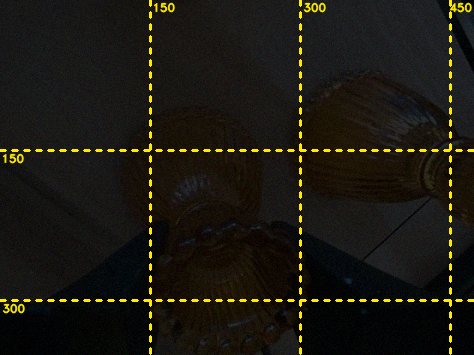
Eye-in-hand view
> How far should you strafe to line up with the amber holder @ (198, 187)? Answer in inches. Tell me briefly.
It's 0.3 inches to the left.
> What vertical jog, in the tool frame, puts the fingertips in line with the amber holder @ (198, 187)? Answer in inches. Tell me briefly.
Estimate: 0.4 inches up.
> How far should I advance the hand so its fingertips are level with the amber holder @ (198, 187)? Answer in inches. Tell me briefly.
0.6 inches forward.
